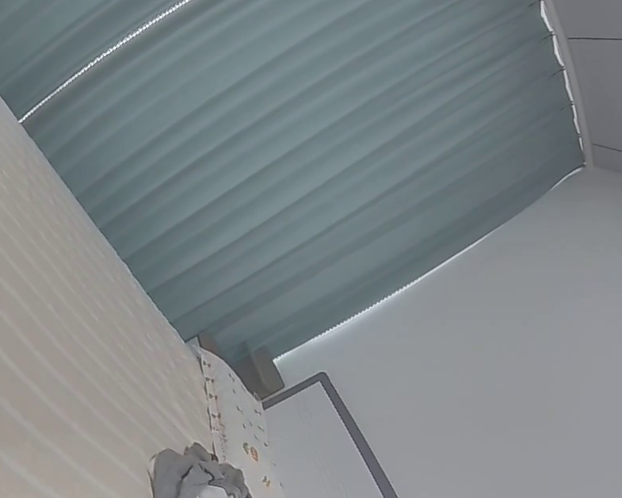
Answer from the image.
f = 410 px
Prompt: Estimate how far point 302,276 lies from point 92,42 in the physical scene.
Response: Roughly 4.7 ft

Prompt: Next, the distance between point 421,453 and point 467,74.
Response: Roughly 5.6 ft

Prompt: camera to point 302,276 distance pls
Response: Roughly 6.9 ft

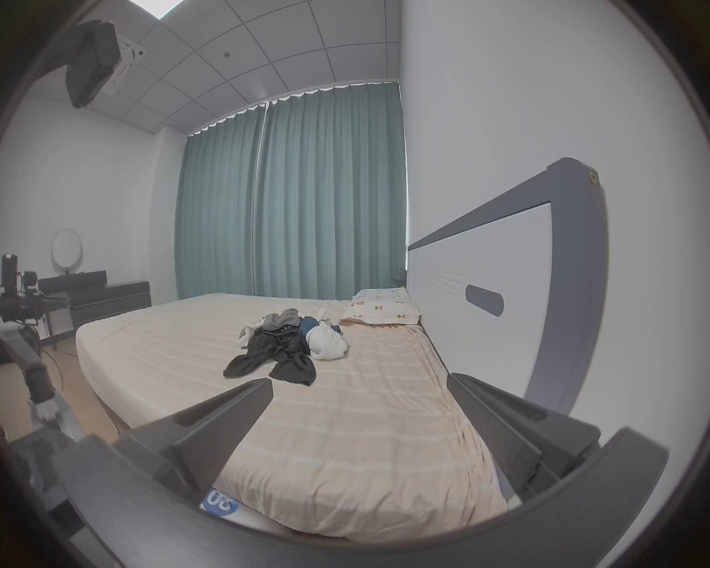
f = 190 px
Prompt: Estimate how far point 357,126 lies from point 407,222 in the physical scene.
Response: Roughly 4.0 ft

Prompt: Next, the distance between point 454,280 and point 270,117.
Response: Roughly 9.3 ft

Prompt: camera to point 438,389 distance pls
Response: Roughly 1.5 ft

